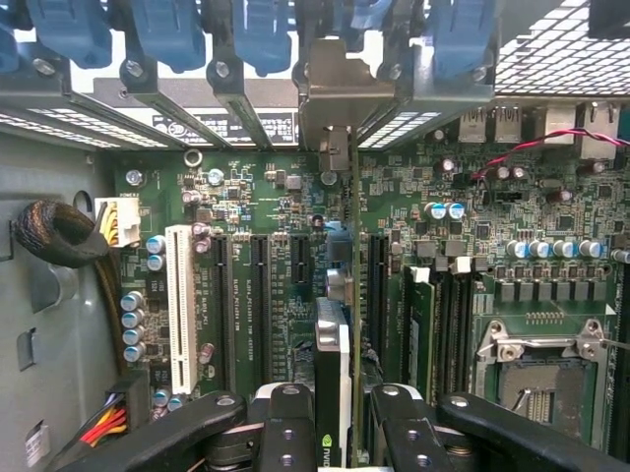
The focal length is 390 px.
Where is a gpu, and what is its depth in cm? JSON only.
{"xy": [334, 365], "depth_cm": 12.5}
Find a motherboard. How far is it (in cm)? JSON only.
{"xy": [247, 188], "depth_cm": 20.2}
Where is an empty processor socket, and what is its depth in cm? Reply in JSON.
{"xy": [536, 378], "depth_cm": 21.6}
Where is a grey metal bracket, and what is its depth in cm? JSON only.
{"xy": [332, 93], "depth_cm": 9.3}
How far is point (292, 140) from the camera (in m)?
0.20
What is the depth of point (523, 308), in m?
0.21
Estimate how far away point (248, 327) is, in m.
0.21
